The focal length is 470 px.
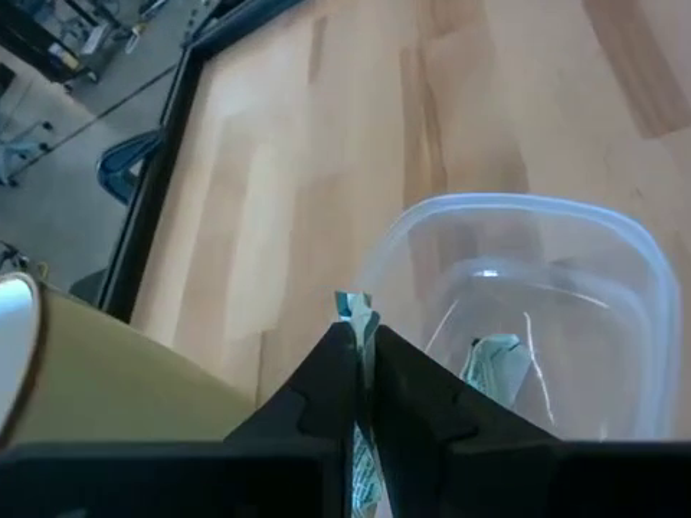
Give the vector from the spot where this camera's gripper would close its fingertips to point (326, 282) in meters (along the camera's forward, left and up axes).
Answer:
(0.133, 0.014, 0.008)

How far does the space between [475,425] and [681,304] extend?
5.20 inches

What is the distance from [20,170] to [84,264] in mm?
1955

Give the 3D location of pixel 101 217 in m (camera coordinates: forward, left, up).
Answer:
(2.392, 1.296, 0.218)

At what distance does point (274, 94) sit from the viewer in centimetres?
36.5

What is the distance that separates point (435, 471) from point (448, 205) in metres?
0.136

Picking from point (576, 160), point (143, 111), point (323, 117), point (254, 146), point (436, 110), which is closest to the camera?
point (576, 160)

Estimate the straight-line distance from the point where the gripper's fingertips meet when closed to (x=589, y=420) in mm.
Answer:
92

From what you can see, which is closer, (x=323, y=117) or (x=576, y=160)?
(x=576, y=160)

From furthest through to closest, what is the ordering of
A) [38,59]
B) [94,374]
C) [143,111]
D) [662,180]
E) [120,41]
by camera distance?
[120,41]
[38,59]
[143,111]
[662,180]
[94,374]

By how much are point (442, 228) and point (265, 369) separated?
0.370ft

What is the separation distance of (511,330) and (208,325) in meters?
0.175

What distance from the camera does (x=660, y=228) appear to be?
17.2 cm

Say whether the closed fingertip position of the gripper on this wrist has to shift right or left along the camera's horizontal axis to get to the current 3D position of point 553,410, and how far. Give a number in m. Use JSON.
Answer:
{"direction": "right", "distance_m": 0.066}

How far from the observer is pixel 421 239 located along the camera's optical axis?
224 mm

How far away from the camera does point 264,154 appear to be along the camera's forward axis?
33.1 cm

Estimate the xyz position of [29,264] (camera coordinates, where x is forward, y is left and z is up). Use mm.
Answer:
(2603, 1850, -29)

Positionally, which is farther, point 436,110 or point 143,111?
point 143,111

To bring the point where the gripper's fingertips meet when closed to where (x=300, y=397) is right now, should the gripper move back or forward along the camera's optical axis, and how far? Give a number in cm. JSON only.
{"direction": "back", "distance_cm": 4.1}

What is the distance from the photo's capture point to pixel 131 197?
373 millimetres

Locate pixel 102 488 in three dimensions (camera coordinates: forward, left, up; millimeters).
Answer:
(34, 19, -18)

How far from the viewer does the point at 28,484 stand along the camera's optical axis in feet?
0.111

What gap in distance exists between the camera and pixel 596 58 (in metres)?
0.221

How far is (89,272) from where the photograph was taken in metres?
2.161

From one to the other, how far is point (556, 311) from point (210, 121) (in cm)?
32.9

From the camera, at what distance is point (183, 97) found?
1.430 feet

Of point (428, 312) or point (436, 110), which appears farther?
point (436, 110)
